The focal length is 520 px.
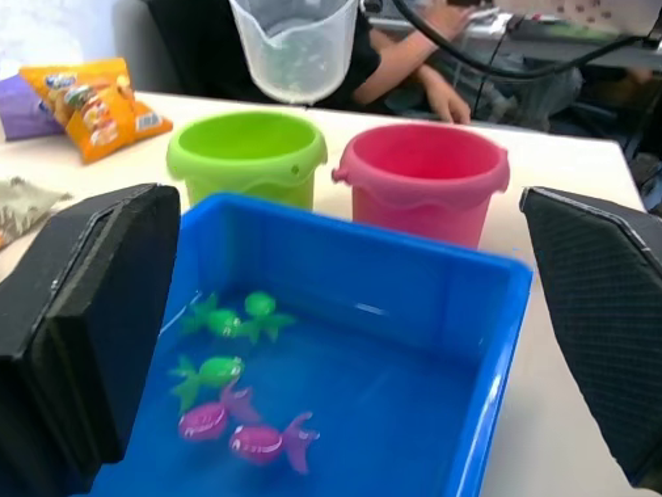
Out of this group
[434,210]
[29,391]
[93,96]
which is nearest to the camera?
[29,391]

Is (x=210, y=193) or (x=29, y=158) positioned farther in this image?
(x=29, y=158)

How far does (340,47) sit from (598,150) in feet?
1.385

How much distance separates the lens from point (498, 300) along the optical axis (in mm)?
280

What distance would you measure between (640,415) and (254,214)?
11.33 inches

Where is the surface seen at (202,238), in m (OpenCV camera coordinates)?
(-0.081, -0.007, 0.322)

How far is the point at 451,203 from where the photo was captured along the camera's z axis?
33.2 centimetres

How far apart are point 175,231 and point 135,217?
2.1cm

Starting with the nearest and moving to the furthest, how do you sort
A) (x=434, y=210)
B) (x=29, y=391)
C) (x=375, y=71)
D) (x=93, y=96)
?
(x=29, y=391) < (x=434, y=210) < (x=93, y=96) < (x=375, y=71)

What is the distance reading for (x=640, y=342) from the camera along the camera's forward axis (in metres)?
0.067

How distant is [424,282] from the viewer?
0.299 m

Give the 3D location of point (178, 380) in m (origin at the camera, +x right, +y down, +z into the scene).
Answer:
(-0.085, 0.073, 0.286)

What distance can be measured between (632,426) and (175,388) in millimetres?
254

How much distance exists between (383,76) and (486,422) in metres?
0.843

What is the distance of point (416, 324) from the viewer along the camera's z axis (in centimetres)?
30.9

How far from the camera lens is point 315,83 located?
0.348m

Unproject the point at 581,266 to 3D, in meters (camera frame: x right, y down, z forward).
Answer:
(0.039, 0.003, 0.080)

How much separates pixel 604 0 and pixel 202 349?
324 millimetres

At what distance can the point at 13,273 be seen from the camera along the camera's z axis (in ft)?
0.205

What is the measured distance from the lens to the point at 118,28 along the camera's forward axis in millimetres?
878

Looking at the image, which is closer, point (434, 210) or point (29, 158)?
point (434, 210)

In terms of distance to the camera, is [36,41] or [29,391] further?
[36,41]

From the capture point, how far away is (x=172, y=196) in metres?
0.092
